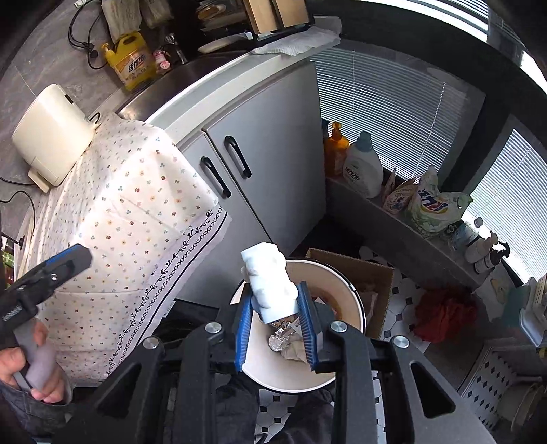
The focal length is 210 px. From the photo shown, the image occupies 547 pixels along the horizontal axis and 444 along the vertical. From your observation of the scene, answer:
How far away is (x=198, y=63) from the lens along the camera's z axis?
0.432m

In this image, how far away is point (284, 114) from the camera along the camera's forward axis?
42.6 cm

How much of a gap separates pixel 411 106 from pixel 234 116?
0.484 metres

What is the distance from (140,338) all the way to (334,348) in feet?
1.805

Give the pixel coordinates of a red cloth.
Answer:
[444, 314]

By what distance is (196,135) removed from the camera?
1.015ft

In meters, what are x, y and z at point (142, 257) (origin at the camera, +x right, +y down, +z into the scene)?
(-0.235, 0.041, 0.324)

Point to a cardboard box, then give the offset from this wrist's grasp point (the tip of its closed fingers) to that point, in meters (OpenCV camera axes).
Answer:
[362,273], offset (0.292, 0.094, 0.509)

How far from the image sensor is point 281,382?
30.3 centimetres

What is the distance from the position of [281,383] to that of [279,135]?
1.701ft

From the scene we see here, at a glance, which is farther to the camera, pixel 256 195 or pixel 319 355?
pixel 256 195

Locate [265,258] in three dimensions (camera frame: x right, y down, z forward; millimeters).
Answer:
(-4, 13, 110)

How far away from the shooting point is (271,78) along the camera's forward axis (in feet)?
1.117

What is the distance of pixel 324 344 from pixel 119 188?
308mm

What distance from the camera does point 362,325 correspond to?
29.1cm

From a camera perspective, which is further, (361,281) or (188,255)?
(361,281)

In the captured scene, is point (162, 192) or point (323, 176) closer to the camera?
point (162, 192)

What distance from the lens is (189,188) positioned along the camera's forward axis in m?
0.320

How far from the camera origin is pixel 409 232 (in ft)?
2.166

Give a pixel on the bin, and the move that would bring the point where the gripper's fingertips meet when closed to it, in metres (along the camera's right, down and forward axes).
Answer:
[349,307], offset (0.133, 0.094, 0.210)
